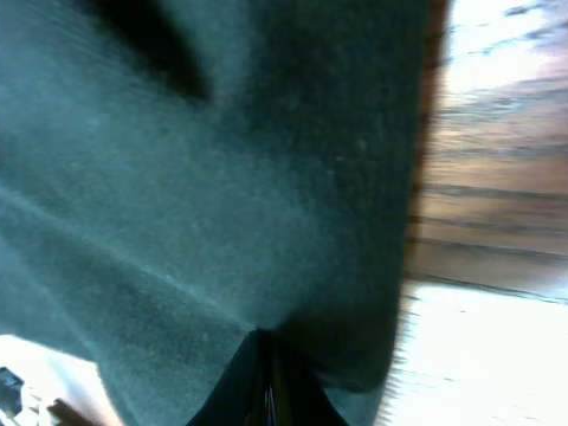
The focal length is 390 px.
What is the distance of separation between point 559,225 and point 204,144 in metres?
0.071

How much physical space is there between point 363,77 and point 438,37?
0.013m

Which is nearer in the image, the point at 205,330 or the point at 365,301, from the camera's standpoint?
the point at 365,301

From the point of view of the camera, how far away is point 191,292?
12.2 cm

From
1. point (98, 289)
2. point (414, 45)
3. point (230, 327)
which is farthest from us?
point (98, 289)

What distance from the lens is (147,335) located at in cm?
14.7

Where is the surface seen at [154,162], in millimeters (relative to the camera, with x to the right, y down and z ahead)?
(-34, -13, 99)

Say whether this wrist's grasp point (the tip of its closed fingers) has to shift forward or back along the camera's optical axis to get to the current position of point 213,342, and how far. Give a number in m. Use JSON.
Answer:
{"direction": "forward", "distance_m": 0.036}

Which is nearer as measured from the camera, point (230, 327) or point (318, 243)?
point (318, 243)

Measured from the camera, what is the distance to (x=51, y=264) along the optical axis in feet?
0.542

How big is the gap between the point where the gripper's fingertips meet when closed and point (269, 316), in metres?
0.012

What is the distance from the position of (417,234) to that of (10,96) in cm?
12.8

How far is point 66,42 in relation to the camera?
9.3 centimetres

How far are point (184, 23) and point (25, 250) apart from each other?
0.145 metres

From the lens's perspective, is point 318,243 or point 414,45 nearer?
point 414,45

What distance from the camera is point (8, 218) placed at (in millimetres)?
167

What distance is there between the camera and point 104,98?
0.316ft

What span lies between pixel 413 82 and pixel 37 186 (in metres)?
0.133

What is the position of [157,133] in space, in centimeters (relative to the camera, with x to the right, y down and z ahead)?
(-3.1, -2.0, 9.4)

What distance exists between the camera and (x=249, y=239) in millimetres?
98

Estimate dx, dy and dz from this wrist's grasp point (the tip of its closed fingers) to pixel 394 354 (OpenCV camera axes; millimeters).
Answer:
(34, 4, 10)

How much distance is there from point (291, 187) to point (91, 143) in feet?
0.208

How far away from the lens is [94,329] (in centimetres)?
16.2

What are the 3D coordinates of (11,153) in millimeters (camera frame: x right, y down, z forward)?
(-100, -22, 135)

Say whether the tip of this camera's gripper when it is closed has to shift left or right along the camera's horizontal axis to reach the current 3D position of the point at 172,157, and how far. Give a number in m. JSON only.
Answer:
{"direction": "left", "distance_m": 0.024}

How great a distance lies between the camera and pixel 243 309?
0.110 meters

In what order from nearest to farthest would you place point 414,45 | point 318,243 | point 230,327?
point 414,45 < point 318,243 < point 230,327
